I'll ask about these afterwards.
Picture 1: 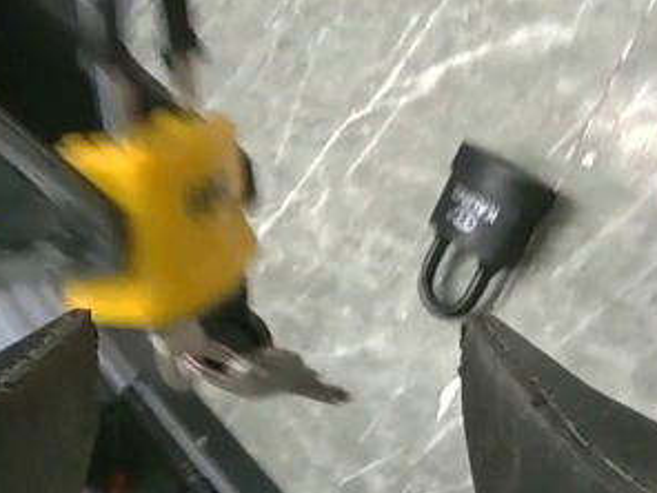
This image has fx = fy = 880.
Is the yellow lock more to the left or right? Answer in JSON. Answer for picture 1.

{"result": "left"}

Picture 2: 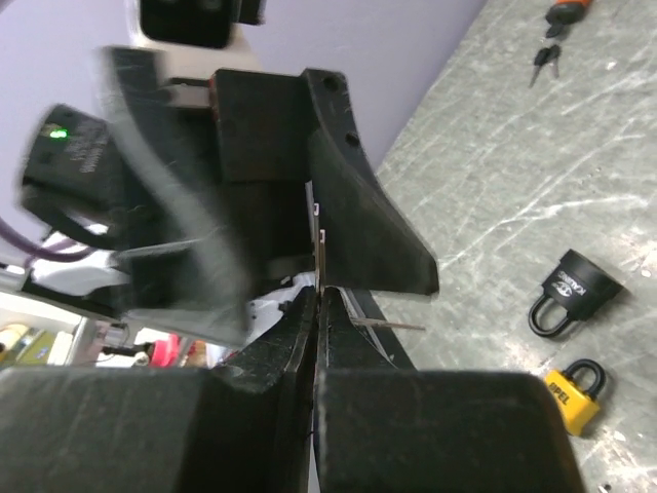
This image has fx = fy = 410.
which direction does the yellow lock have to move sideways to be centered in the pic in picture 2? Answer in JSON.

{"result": "left"}

